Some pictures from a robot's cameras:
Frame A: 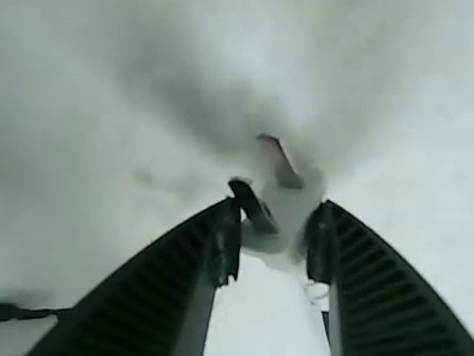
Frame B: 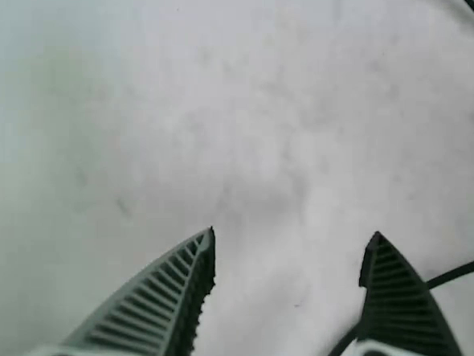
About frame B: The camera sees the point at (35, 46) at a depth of 16.4 cm.
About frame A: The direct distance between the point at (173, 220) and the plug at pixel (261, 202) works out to 2.6 cm.
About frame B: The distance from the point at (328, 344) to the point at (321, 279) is 2.7 cm.
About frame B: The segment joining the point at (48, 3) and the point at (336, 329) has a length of 18.8 cm.
